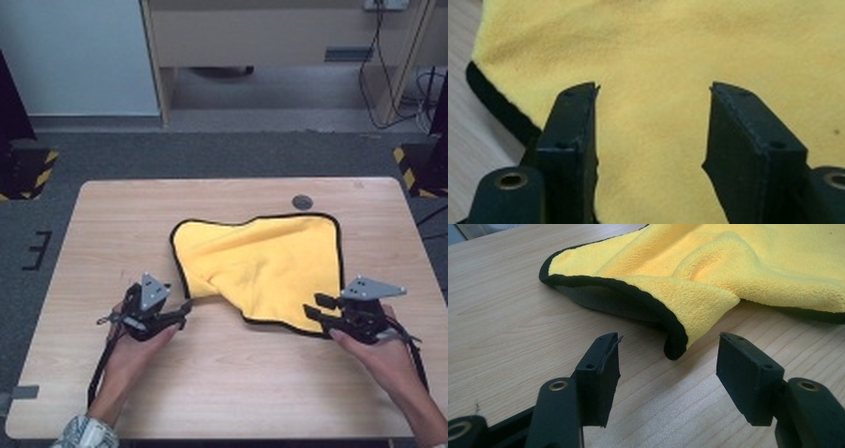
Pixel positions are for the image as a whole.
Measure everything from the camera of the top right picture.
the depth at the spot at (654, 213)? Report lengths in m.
0.159 m.

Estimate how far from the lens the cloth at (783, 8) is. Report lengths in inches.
9.2 in.

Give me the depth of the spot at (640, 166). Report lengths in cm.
17.2 cm.

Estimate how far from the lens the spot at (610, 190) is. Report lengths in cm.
16.6 cm.

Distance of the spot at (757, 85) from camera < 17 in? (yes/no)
Yes.

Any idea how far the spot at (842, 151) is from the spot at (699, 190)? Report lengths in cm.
6.4 cm.

